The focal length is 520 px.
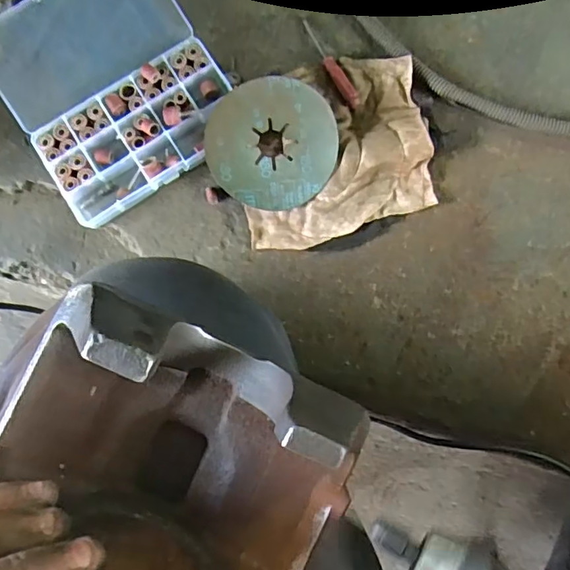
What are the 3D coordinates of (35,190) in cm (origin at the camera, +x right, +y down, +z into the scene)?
(-22.9, -8.6, 47.2)

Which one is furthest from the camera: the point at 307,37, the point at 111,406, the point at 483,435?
the point at 307,37

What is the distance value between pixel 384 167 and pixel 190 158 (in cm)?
16.7

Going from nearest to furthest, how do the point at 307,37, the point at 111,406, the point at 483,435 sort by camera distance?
the point at 111,406
the point at 483,435
the point at 307,37

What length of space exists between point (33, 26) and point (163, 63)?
0.391 feet

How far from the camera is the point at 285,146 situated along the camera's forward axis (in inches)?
17.40

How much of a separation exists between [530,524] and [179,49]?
2.139ft

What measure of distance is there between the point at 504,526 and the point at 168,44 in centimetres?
65.4

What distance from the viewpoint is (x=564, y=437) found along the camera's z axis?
42.1 cm

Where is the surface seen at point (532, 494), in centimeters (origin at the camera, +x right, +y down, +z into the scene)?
(29.9, 25.3, 62.4)

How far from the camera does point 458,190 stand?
0.45m

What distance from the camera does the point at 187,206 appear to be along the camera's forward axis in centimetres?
45.4

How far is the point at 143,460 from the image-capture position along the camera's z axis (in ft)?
0.67

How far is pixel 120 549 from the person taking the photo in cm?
19.3

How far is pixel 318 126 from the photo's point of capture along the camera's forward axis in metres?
0.43

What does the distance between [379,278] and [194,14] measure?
29.8cm

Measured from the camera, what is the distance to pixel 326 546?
247 mm

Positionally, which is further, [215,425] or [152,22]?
[152,22]

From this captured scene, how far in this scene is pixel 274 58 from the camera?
1.547 feet

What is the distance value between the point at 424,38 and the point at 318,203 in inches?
7.34

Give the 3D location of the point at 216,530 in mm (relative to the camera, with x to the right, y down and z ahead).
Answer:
(-27, 96, 202)

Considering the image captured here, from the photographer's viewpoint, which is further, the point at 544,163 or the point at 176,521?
the point at 544,163
